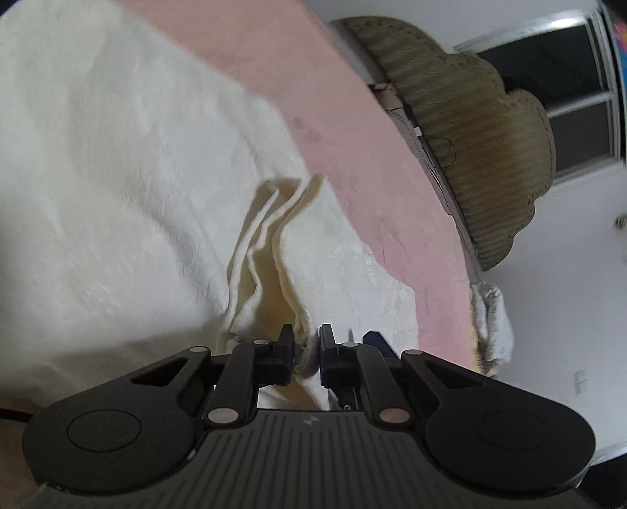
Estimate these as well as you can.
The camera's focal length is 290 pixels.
Q1. How far does the camera sit from the surface at 310,104?
A1. about 35.8 cm

Q2. depth from camera for the olive ribbed headboard at pixel 482,149
A2. about 137.8 cm

Q3. Give a pixel on the pink bedsheet, and its distance along the optical axis in centimeters.
A3. 353,129, 45.3 cm

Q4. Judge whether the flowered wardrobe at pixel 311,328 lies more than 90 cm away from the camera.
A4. I can't spot any flowered wardrobe.

Q5. How distant is the surface at 136,391 from the surface at 406,65?
A5. about 153.8 cm

